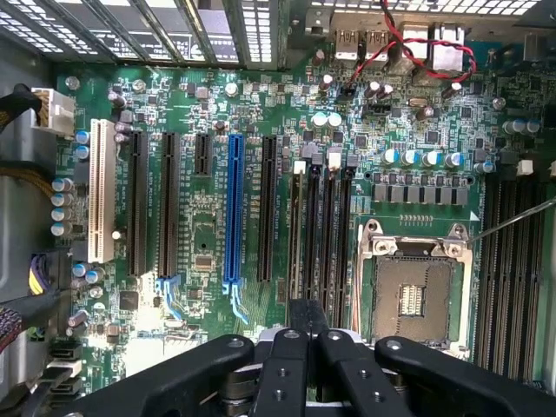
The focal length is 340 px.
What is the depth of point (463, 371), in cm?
8.8
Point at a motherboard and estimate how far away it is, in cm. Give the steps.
Location: (234, 193)
Edges: (56, 230), (487, 196)
Apparent span = sqrt((487 - 56)^2 + (230 - 196)^2) = 432 px
Actual span: about 27.1 cm
Depth = focal length * actual span / apparent span = 340 * 27.1 / 432 = 21.3 cm
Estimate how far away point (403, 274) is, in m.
0.22
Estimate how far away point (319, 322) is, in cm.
13.0
